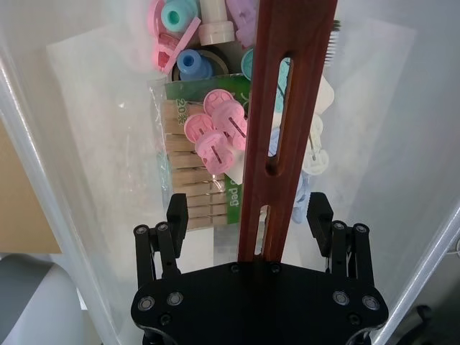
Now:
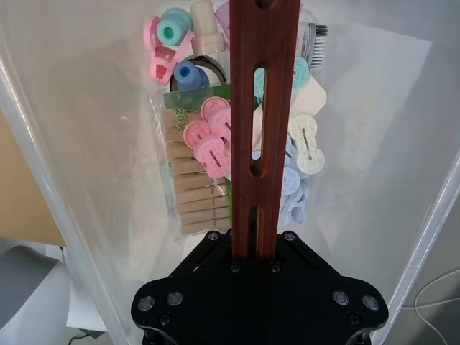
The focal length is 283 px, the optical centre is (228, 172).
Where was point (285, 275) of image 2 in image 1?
on the gripper
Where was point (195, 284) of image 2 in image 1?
on the gripper
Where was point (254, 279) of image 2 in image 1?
on the gripper
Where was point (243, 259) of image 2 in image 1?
on the gripper
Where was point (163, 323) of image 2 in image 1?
on the gripper
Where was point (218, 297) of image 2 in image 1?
on the gripper
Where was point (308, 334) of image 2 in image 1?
on the gripper
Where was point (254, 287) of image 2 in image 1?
on the gripper
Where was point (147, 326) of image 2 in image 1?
on the gripper
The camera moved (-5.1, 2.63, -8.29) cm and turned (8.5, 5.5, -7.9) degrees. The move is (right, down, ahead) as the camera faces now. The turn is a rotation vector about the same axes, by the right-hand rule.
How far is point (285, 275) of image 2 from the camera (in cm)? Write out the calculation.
Match in image 1: it moves with the camera, so can't triangulate
Estimated depth ≈ 11.8 cm
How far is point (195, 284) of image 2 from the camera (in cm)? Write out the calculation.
Match in image 1: it moves with the camera, so can't triangulate
Estimated depth ≈ 11.4 cm
